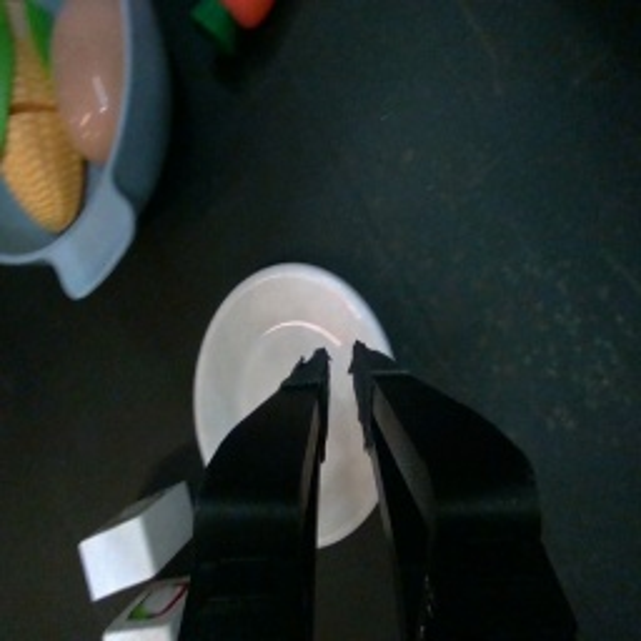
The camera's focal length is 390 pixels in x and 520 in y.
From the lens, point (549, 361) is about 16.4 centimetres away.
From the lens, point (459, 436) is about 8.2 centimetres away.
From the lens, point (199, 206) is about 20.5 centimetres away.
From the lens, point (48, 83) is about 18.6 centimetres away.
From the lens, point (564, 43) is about 16.4 centimetres away.
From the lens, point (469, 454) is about 7.6 centimetres away.
